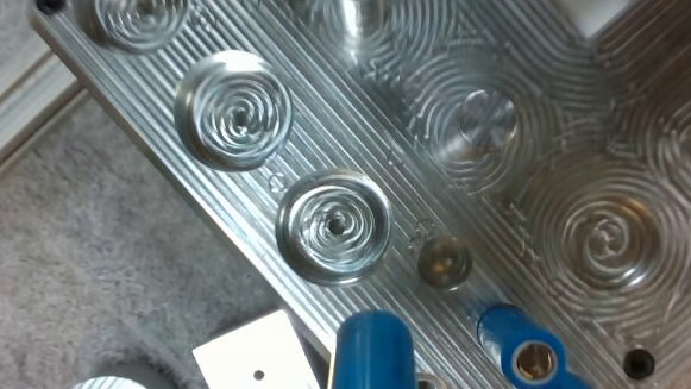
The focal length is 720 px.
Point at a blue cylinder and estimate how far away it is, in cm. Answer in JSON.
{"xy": [531, 357], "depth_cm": 20.2}
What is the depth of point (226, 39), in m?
0.246
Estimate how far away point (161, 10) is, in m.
0.248
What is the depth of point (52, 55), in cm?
28.4
